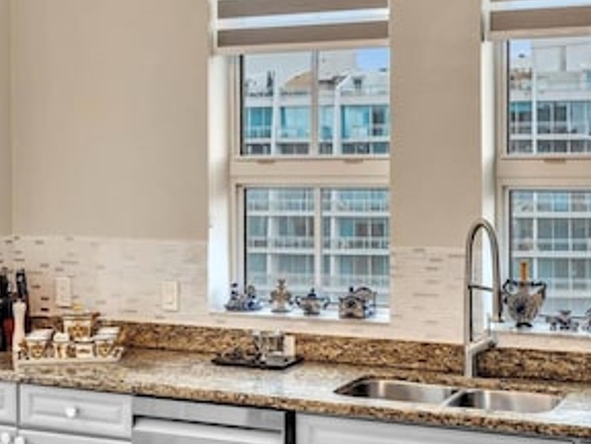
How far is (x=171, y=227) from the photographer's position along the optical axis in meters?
4.14

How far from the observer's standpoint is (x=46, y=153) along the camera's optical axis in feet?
14.3

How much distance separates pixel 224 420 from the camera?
3343 millimetres

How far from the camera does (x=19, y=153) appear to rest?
4.41m

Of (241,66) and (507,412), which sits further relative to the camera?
(241,66)

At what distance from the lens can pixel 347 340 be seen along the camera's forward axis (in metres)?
3.82

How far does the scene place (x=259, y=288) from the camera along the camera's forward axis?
418cm

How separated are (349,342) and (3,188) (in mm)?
1617

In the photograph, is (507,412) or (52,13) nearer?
(507,412)

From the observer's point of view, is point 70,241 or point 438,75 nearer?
point 438,75

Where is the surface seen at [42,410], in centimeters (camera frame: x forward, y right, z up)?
(371, -88, -65)

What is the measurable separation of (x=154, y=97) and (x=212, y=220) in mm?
540

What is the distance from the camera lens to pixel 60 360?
3.82m

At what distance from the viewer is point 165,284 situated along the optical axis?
416cm

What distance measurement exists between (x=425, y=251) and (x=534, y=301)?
403 mm

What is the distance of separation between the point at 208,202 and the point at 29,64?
102 centimetres

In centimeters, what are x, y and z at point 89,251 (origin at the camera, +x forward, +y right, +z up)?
(430, -83, -12)

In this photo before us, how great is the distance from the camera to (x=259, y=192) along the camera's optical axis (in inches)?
164

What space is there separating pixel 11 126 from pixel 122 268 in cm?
78

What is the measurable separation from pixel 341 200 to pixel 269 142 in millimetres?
374

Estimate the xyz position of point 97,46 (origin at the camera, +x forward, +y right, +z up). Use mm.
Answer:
(4243, -798, 708)
